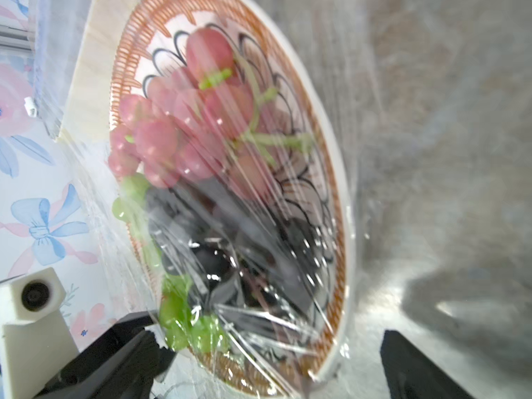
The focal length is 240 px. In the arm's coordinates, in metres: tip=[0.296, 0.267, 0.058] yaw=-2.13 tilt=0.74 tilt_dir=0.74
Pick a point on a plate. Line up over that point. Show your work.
Plate: pixel (147, 56)
Going straight down, the gripper lands at: (331, 290)
Error right in the image ≈ -0.136 m
Error up in the image ≈ 0.123 m
Image right, in the arm's axes = (cos(yaw), sin(yaw)) = (cos(-2.13), sin(-2.13)) = (-0.531, -0.848)
Image up, in the arm's axes = (-sin(yaw), cos(yaw)) = (0.848, -0.531)
Move = error right · image right + error up · image up = -0.136 · (-0.531, -0.848) + 0.123 · (0.848, -0.531) = (0.177, 0.050) m
New position = tip + move = (0.296, 0.267) + (0.177, 0.050) = (0.473, 0.317) m
Distance to move = √(0.177² + 0.050²) = 0.184 m
Lined up before moving (within 0.02 m)? 0.184 ≥ 0.02, so no
